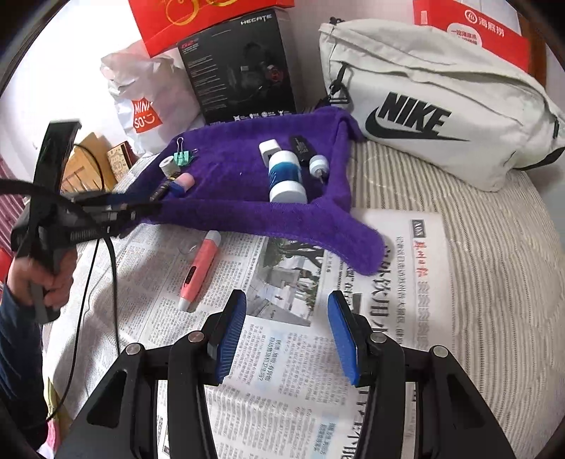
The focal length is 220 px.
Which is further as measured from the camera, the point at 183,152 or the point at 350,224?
the point at 183,152

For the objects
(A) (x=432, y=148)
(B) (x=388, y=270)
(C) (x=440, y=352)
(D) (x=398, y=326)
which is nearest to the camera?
(C) (x=440, y=352)

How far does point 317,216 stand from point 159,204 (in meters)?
0.168

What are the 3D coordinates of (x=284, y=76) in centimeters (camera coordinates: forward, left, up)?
(30.6, 0.5, 29.1)

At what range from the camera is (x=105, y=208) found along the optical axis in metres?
0.149

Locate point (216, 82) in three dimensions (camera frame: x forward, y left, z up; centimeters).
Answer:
(33.1, 13.9, 31.1)

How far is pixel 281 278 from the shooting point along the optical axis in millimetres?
186

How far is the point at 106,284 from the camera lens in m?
0.218

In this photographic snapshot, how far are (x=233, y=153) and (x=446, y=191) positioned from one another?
0.317 m

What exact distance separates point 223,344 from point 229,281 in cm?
12.4

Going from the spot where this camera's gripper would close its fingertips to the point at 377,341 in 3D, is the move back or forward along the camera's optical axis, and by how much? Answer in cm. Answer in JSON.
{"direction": "back", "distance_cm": 5.7}

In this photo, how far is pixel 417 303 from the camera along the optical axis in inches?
5.64

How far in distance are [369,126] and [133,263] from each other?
370 millimetres

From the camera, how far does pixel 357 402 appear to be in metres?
0.111

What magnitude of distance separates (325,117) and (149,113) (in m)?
0.349

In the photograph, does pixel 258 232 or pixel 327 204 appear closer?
pixel 327 204

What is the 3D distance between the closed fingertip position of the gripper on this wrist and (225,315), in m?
0.048

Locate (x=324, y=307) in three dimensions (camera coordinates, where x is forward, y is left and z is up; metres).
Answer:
(0.163, -0.029, -0.052)

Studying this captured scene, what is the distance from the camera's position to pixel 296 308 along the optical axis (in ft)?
0.549

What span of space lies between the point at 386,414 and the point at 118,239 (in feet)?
1.250

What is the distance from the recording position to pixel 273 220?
0.196 metres

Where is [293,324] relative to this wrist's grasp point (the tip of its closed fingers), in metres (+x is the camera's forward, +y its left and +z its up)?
(0.029, -0.004, -0.028)

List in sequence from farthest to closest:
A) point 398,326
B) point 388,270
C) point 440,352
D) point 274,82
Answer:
point 274,82, point 388,270, point 398,326, point 440,352

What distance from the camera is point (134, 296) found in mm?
201

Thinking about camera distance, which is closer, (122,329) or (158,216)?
(122,329)

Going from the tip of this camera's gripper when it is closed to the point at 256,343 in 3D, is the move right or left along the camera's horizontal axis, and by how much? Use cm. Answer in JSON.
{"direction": "left", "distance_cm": 2.4}

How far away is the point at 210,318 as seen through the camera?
8.8 centimetres
